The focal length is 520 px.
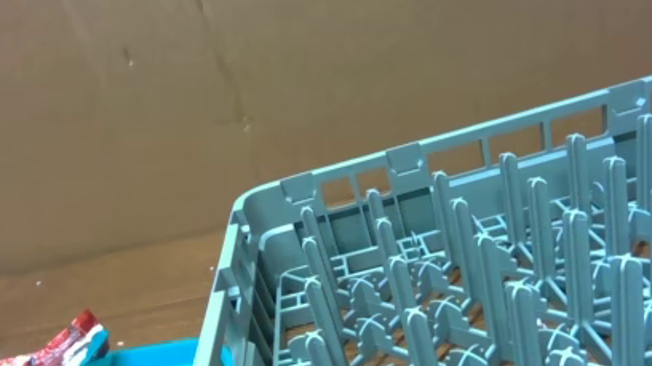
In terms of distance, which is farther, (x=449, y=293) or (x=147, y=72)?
(x=147, y=72)

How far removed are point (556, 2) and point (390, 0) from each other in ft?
0.535

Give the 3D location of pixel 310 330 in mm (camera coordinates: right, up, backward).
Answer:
(-13, -120, -414)

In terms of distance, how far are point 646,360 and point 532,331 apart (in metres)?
0.086

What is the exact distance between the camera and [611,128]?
44.9 cm

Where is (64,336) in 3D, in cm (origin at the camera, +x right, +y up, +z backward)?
(-20.3, -11.9, -38.4)

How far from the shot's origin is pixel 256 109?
1.956ft

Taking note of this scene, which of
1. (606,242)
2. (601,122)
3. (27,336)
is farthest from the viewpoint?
(27,336)

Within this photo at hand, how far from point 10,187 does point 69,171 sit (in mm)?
91

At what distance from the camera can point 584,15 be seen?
539 millimetres

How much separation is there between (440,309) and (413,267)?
0.092 meters

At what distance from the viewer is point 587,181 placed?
430 mm

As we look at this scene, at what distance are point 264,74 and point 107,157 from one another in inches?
8.87

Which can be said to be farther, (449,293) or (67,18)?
(67,18)

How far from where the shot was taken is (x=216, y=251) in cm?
60.2

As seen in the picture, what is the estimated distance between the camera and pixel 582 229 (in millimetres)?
300

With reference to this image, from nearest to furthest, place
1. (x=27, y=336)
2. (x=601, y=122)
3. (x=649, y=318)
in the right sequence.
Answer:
(x=649, y=318), (x=601, y=122), (x=27, y=336)

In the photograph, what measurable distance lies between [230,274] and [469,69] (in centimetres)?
35.9

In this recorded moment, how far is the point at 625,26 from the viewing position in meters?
0.541

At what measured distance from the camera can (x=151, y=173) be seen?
25.00 inches

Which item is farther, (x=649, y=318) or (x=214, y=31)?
(x=214, y=31)

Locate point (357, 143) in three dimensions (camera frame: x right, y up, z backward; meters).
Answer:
(0.035, 0.045, -0.604)

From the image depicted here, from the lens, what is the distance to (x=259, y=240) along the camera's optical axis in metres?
0.454
